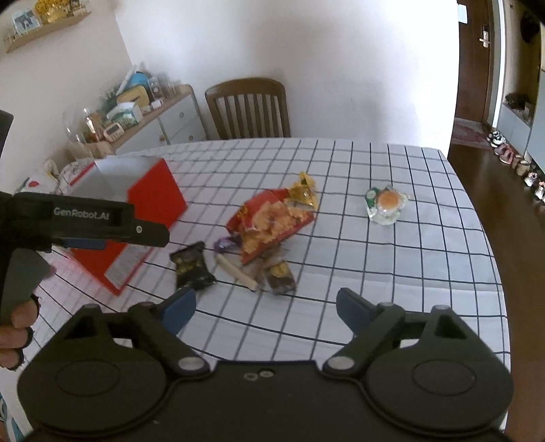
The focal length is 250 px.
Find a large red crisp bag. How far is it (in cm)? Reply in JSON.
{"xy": [264, 221], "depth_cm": 29.2}
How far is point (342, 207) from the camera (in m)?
0.358
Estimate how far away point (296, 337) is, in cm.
24.4
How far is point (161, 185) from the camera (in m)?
0.368
